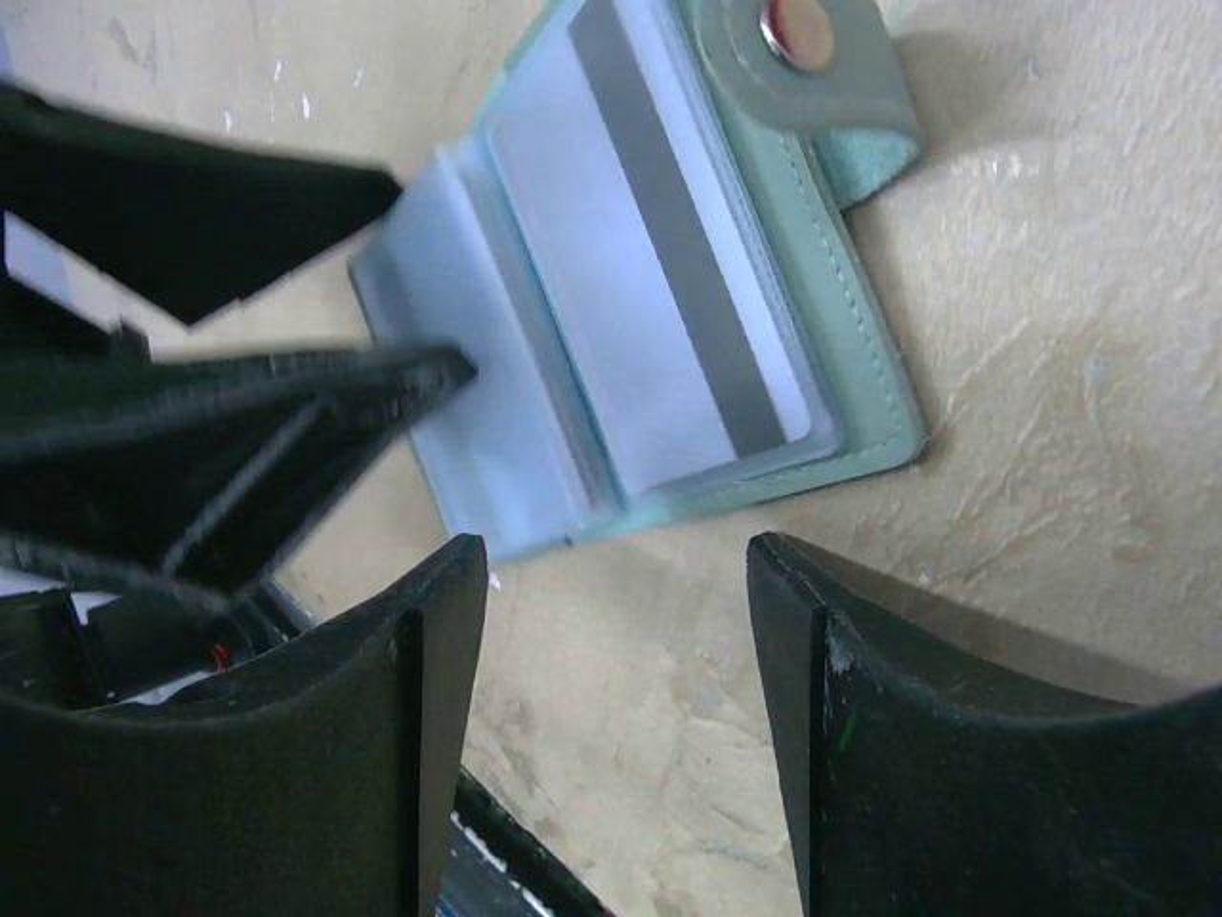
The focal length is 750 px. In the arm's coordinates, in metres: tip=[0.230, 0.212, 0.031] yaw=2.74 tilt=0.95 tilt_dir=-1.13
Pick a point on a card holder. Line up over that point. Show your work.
Card holder: at (631, 247)
Spot straight below the gripper: (674, 525)
Error right in the image ≈ -0.006 m
Error up in the image ≈ 0.057 m
Image right, in the arm's axes = (cos(yaw), sin(yaw)) = (cos(2.74), sin(2.74)) = (-0.920, 0.391)
Image up, in the arm's axes = (-sin(yaw), cos(yaw)) = (-0.391, -0.920)
Move = error right * image right + error up * image up = -0.006 * (-0.920, 0.391) + 0.057 * (-0.391, -0.920) = (-0.017, -0.055) m
New position = tip + move = (0.230, 0.212) + (-0.017, -0.055) = (0.213, 0.157) m
Distance to move = sqrt((-0.017)^2 + (-0.055)^2) = 0.058 m
Lined up before moving (within 0.02 m)? 0.058 >= 0.02, so no
